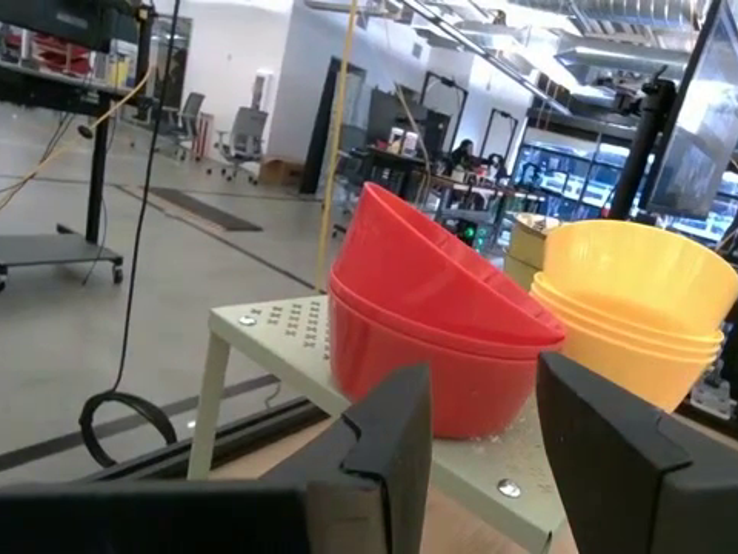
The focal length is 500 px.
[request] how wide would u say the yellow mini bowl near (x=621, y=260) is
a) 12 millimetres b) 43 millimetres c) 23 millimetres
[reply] b
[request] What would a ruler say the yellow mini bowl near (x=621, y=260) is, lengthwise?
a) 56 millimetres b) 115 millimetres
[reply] b
